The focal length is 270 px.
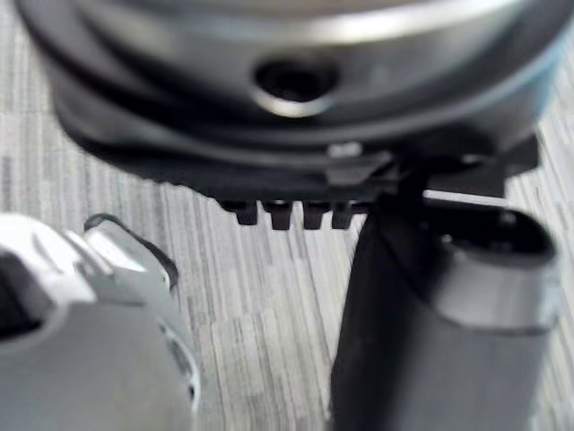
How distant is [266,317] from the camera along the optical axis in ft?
1.85

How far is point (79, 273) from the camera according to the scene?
0.17m

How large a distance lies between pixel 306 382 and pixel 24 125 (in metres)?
0.73

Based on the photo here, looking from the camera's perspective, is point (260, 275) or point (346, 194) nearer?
point (346, 194)

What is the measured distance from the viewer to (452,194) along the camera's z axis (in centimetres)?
4.8

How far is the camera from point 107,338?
0.15 m

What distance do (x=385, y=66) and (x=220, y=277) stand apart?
1.784 ft

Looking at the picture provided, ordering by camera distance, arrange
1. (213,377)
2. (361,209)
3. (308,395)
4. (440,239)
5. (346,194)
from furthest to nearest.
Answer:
(308,395)
(213,377)
(361,209)
(346,194)
(440,239)

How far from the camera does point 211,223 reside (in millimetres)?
552

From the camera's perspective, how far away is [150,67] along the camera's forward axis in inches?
1.68

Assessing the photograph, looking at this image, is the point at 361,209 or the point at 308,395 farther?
the point at 308,395

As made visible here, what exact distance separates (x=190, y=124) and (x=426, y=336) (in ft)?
0.17

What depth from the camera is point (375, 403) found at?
0.05 metres

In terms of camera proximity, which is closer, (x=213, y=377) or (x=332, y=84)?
(x=332, y=84)

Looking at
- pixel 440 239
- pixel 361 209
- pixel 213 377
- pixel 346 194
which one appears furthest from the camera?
pixel 213 377

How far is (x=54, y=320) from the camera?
0.405 feet

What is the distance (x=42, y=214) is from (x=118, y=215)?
0.12 m

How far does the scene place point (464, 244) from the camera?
0.136ft

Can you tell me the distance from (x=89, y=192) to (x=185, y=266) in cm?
21.8

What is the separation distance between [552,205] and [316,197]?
1.16 meters

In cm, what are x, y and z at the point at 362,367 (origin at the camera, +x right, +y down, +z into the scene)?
(1.2, 2.6, 5.2)

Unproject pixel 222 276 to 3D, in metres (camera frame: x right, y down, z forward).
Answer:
(-0.156, 0.087, 0.546)

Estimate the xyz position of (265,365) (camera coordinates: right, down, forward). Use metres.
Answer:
(-0.070, 0.270, 0.550)
